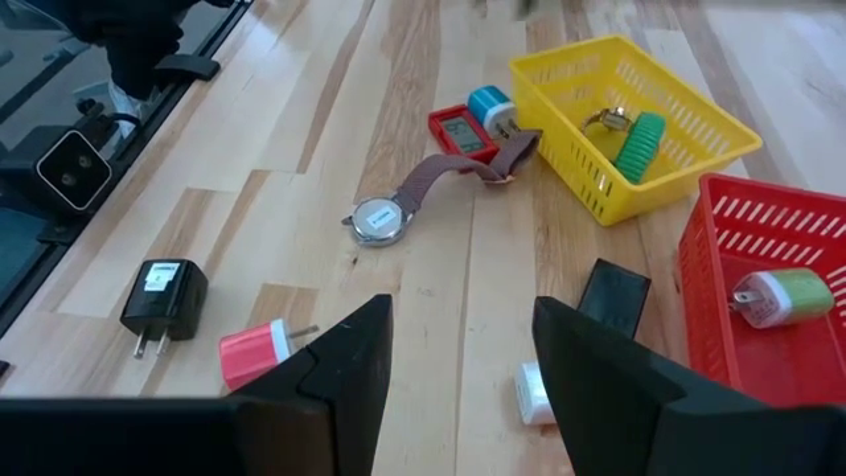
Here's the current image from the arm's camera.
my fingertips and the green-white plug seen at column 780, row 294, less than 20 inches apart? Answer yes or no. yes
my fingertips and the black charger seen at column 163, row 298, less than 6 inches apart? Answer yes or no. no
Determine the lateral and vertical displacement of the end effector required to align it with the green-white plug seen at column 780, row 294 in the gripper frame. 7.5 inches to the right and 2.3 inches down
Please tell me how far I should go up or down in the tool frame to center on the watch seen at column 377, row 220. 1.4 inches down
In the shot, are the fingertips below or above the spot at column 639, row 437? above
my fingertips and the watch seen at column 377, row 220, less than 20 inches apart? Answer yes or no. yes
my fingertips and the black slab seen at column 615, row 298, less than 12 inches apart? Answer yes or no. yes
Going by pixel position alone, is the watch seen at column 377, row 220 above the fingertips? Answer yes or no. yes
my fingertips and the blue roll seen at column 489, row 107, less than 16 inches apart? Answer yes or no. yes
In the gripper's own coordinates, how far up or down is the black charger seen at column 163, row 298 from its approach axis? 2.3 inches down
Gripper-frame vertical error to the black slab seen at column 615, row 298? 2.7 inches down
